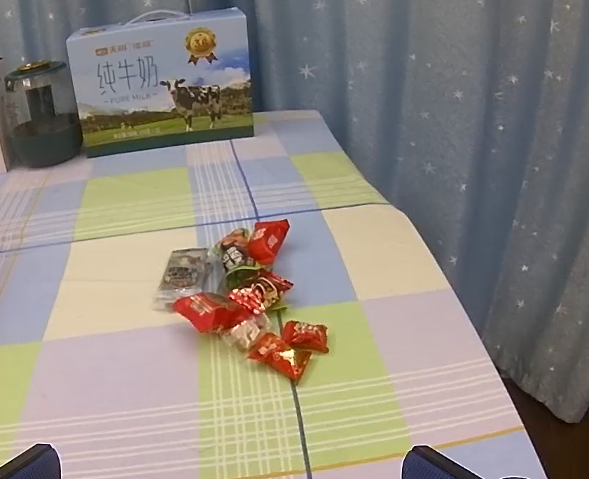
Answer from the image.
pixel x=375, y=417 to pixel x=337, y=105 straight line (centimetres) = 75.7
pixel x=268, y=220 → pixel x=435, y=17 length (centimetres) = 57.0
pixel x=268, y=220 depth from viewpoint (centimetres) = 61.6
pixel x=129, y=167 to pixel x=141, y=6 straight line (centimetres) = 33.8
pixel x=435, y=17 distance to camera (centimetres) = 89.8
lens-to-pixel x=141, y=6 distance (centimetres) = 86.5
